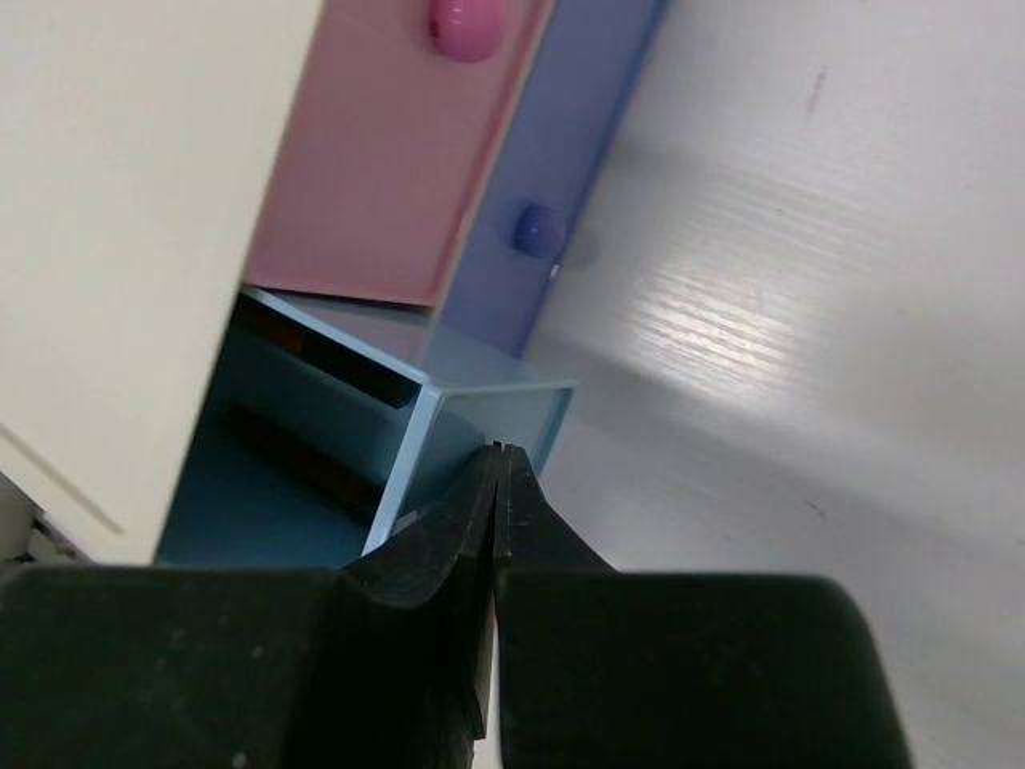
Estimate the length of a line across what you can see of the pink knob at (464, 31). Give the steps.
Real size ≈ 1.8 cm
Opposite edges: (431, 31), (503, 31)
Size in pixels = 503 - 431 = 72 px
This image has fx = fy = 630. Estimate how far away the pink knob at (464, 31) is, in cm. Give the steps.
Distance from the camera = focal length * real size / size in pixels = 630 * 1.8 / 72 = 15.8 cm
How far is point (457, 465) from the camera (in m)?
0.13
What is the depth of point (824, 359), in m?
0.23
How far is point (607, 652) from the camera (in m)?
0.03
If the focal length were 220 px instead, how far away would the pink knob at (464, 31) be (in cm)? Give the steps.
Distance from the camera = focal length * real size / size in pixels = 220 * 1.8 / 72 = 5.5 cm
